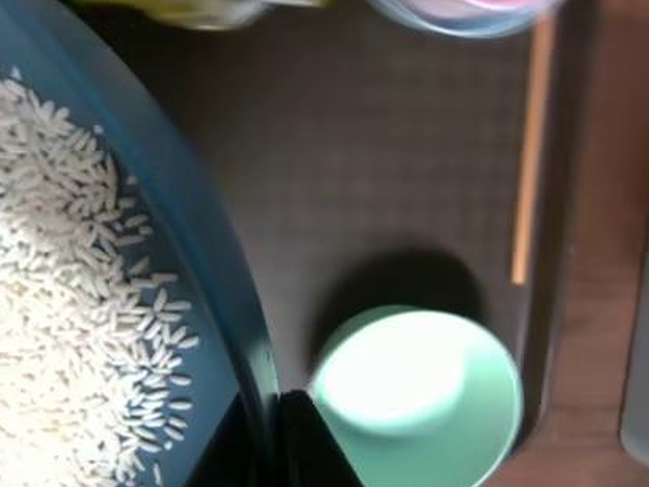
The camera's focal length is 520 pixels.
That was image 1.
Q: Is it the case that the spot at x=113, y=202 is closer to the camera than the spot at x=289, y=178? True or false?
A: True.
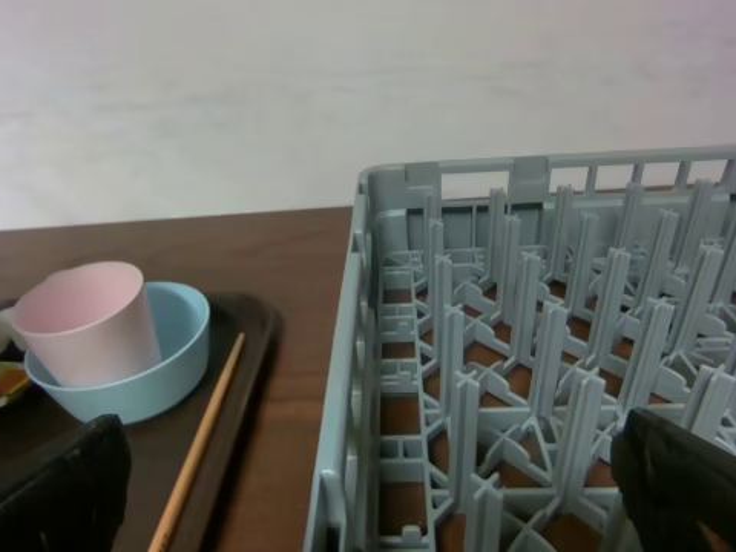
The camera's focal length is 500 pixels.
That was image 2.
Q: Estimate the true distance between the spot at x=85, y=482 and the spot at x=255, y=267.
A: 428 millimetres.
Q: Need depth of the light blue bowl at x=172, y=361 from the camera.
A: 311 millimetres.
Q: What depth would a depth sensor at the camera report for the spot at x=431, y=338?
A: 380 millimetres.
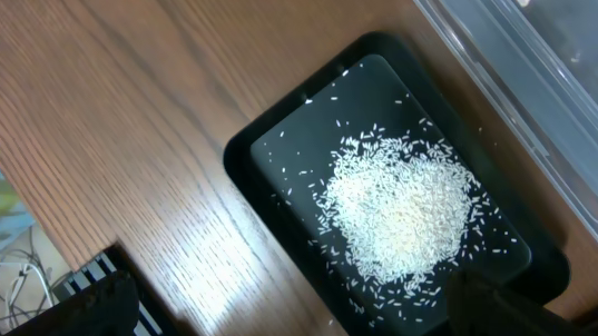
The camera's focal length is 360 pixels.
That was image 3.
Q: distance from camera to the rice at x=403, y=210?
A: 348 millimetres.
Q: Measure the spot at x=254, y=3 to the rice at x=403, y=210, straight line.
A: 248 millimetres.
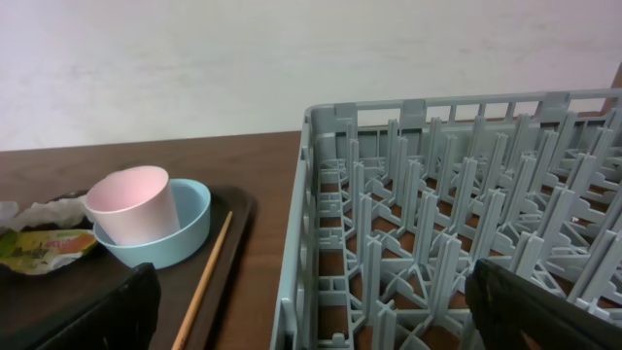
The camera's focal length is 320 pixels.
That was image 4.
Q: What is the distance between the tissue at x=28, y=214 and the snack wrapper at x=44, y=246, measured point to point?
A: 69 millimetres.
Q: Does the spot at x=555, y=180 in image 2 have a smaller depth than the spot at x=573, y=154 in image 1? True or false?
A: False.
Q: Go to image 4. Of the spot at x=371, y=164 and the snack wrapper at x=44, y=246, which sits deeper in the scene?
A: The spot at x=371, y=164.
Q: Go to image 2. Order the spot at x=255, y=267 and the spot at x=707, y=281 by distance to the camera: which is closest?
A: The spot at x=707, y=281.
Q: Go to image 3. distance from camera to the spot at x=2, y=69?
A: 382 millimetres.
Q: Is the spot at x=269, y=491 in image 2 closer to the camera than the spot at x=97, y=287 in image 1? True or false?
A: False.
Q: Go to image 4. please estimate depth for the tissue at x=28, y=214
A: 380 millimetres.
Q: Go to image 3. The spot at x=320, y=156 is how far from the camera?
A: 352 millimetres.
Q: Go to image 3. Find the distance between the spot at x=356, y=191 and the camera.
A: 351 millimetres.
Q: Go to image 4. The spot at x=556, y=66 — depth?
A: 545 millimetres.
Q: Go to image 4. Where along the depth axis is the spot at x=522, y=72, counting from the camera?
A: 551 millimetres.
